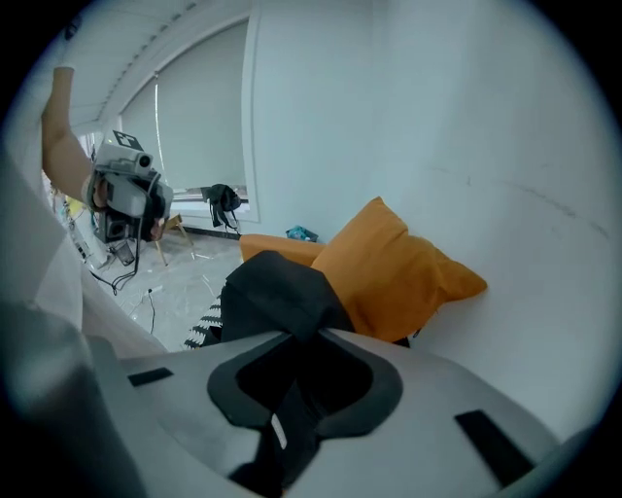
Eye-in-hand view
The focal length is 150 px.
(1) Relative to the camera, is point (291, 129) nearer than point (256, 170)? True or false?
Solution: true
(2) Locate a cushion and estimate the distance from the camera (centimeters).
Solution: (398, 272), 17.8 cm
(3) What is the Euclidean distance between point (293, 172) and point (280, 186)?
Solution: about 17.1 cm
